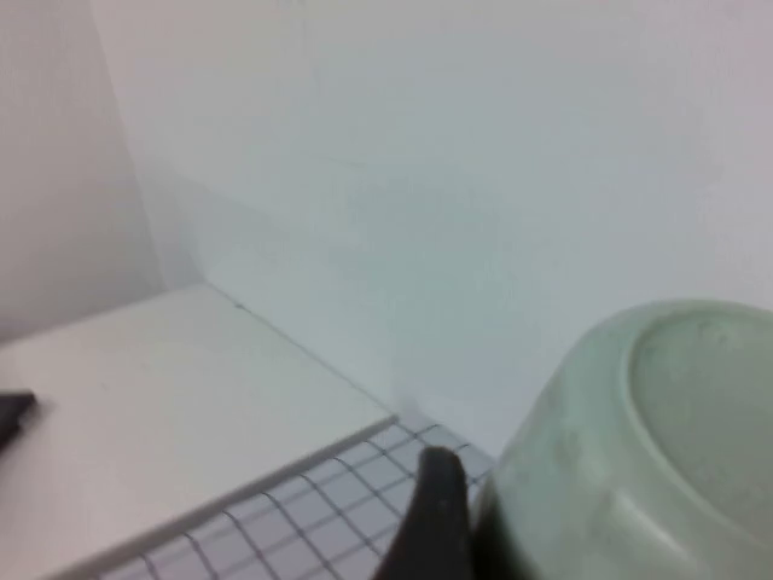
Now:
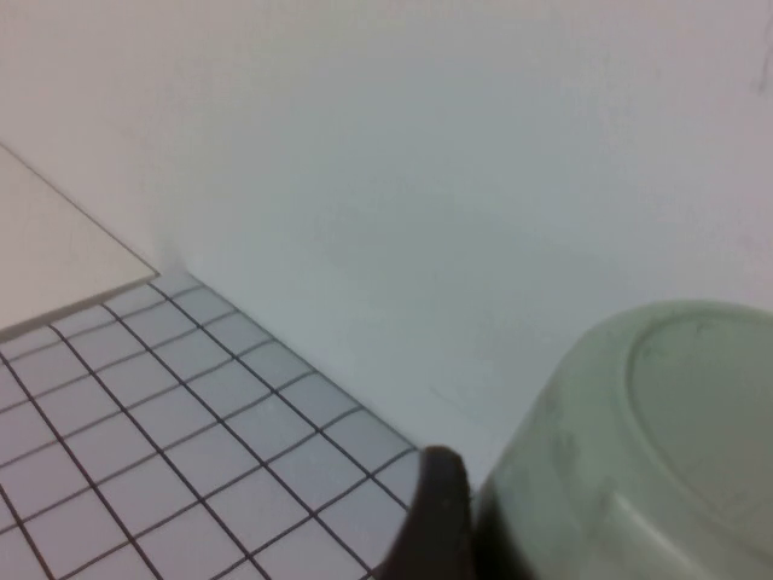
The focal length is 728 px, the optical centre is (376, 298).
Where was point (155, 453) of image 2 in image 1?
hidden
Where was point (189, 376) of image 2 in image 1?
hidden
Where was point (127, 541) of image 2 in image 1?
out of view
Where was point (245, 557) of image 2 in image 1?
out of view
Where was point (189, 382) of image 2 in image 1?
hidden
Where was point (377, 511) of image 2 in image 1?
out of view
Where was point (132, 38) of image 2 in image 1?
[398, 262]
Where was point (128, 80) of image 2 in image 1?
[391, 287]
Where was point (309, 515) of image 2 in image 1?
out of view
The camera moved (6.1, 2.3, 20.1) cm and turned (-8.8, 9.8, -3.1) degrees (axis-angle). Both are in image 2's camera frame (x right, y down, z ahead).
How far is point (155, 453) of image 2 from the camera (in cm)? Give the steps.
Match in image 1: hidden, so can't triangulate
Depth by eye ≈ 40.9 cm
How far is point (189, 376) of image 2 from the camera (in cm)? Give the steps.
Match in image 1: hidden, so can't triangulate
Depth by eye ≈ 46.6 cm
